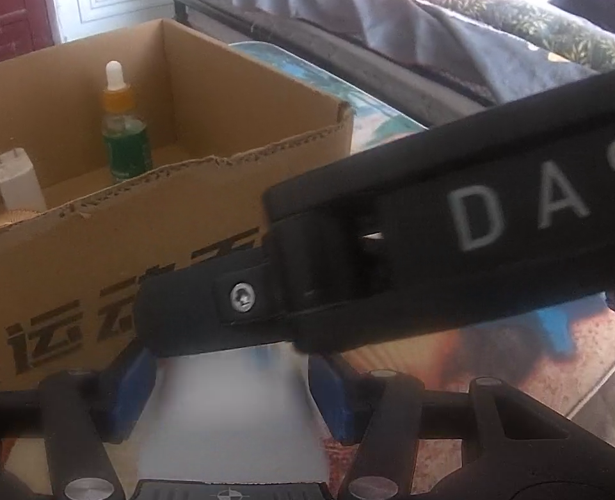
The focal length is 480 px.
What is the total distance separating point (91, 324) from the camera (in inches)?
6.95

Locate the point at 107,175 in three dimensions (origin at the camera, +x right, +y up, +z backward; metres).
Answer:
(-0.154, 0.059, -0.349)

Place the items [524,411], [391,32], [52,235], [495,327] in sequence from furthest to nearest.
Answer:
[391,32] → [495,327] → [52,235] → [524,411]

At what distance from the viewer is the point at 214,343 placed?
0.085 m

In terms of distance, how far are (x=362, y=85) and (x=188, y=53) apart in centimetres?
34.2

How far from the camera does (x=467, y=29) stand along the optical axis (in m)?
0.474

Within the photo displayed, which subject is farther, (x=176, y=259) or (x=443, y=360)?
(x=443, y=360)

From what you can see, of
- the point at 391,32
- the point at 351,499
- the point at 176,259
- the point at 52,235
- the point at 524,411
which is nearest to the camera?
the point at 351,499

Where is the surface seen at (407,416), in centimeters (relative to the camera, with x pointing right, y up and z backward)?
(2.0, -3.1, -8.6)

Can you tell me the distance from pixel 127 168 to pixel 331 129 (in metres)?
0.178

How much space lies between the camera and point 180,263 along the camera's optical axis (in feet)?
0.614

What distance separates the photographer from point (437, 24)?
19.54 inches

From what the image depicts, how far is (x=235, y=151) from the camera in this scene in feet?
0.986

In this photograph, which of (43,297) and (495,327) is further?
(495,327)

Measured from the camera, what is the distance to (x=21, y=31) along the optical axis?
1.569 metres

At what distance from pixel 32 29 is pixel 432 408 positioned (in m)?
2.099

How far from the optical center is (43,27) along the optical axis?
161.4 cm

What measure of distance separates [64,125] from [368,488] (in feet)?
1.111

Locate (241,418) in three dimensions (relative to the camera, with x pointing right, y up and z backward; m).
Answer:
(-0.015, -0.040, -0.110)

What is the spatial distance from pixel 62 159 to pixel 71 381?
0.954 ft

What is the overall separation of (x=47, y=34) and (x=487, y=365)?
205.8 centimetres

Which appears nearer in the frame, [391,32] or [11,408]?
[11,408]

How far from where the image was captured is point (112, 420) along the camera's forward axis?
0.302ft
